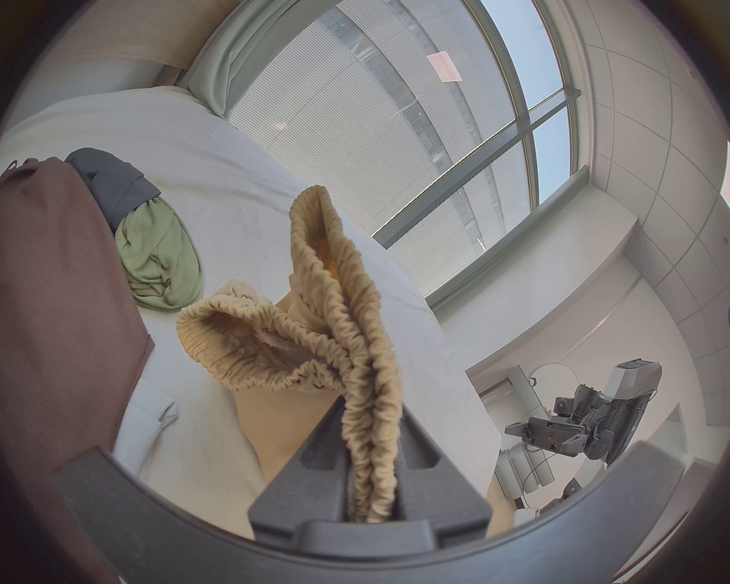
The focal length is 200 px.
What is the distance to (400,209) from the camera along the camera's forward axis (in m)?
1.462

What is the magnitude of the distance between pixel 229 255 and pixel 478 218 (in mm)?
1947

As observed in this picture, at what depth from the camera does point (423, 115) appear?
95.9 centimetres

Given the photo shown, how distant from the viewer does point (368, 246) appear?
109.0 centimetres

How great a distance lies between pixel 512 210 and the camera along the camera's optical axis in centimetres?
167.5

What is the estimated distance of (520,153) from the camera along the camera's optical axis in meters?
1.244

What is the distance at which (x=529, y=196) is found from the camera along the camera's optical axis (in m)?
1.619

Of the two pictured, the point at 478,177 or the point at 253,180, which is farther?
the point at 478,177

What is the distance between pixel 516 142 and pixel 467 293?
4.954ft

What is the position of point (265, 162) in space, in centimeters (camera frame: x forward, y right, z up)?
(63.4, -38.7, 50.6)

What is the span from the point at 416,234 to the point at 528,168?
4.591ft

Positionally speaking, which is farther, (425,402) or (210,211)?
(425,402)

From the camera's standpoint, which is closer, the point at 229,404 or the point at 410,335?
the point at 229,404

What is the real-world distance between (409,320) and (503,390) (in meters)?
2.070

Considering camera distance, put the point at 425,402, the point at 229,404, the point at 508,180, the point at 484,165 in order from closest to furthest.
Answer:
the point at 229,404
the point at 425,402
the point at 484,165
the point at 508,180

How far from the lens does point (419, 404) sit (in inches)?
16.65

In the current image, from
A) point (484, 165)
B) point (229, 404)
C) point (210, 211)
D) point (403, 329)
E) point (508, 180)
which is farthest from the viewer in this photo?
point (508, 180)

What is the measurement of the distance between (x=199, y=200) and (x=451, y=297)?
2172 mm

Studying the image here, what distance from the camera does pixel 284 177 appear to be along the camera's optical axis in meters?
0.711

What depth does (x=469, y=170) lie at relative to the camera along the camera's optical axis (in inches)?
46.98

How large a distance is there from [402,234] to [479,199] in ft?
2.582

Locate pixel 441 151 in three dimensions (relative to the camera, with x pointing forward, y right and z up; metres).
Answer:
(1.174, 0.550, 1.009)

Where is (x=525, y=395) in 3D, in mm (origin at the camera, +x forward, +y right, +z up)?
(1579, 1709, -1095)
